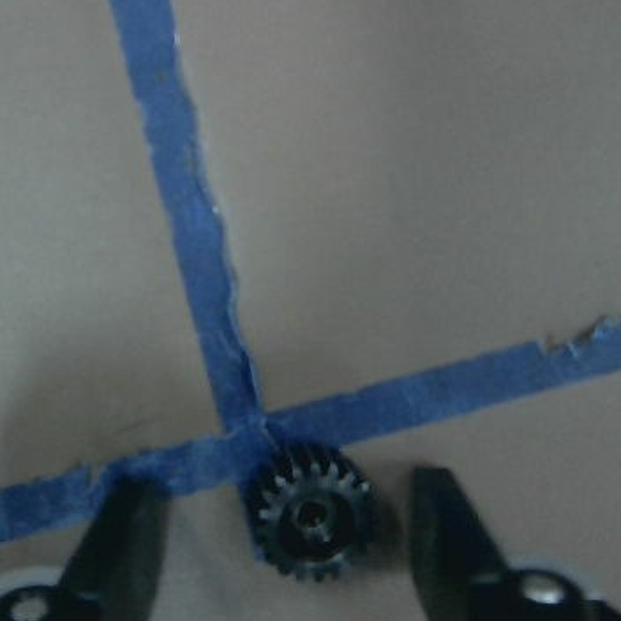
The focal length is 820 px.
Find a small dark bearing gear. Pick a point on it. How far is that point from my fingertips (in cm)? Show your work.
Where the fingertips would meet: pixel (279, 513), depth ~ 16.0 cm
Small dark bearing gear: pixel (311, 503), depth ~ 14.5 cm
Ahead = object depth - fingertip depth = 14.5 - 16.0 = -1.5 cm
Right of the fingertips ~ 0.4 cm
Down from the fingertips ~ -0.7 cm
Straight-line distance = sqrt(ahead**2 + right**2 + down**2) = sqrt((-1.5)**2 + 0.4**2 + (-0.7)**2) = 1.7 cm
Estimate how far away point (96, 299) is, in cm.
14.4
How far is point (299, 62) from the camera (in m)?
0.141
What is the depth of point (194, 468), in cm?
14.9
